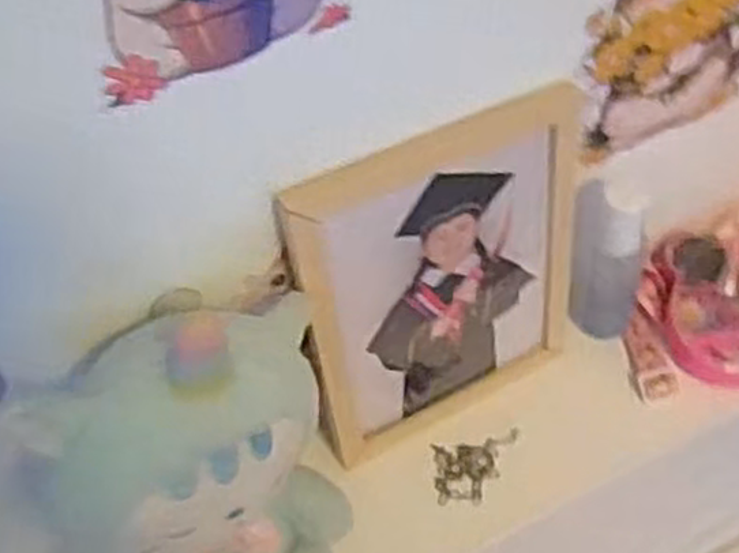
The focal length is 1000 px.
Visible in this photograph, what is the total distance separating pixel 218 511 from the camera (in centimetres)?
48.5

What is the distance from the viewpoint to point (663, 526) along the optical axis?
0.865 meters

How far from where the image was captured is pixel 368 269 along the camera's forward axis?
54.5 cm

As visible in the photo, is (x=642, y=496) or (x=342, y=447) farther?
(x=642, y=496)

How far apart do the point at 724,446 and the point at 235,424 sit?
0.549 metres

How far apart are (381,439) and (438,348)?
0.072m

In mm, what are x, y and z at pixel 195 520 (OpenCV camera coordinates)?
(-81, 114, 476)

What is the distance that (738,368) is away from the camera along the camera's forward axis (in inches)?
26.19

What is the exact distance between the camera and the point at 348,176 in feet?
1.650

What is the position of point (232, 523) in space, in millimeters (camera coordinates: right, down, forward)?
(-67, 121, 497)

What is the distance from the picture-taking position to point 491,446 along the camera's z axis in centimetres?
65.3

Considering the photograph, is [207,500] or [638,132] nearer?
[207,500]

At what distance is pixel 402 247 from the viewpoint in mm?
549

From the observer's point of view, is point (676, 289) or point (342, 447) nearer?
point (342, 447)

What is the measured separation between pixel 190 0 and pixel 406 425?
33.8cm

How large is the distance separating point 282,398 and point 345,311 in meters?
0.079

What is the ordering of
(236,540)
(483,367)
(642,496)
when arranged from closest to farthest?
(236,540)
(483,367)
(642,496)

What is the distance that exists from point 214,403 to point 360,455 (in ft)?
0.657

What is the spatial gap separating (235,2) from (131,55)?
0.047m

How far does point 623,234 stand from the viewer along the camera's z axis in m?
0.613

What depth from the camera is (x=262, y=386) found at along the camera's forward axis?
0.477m

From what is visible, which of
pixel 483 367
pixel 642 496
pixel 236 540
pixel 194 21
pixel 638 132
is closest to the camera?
pixel 194 21

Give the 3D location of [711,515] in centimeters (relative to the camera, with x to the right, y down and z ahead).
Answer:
(30.6, 21.4, 88.3)
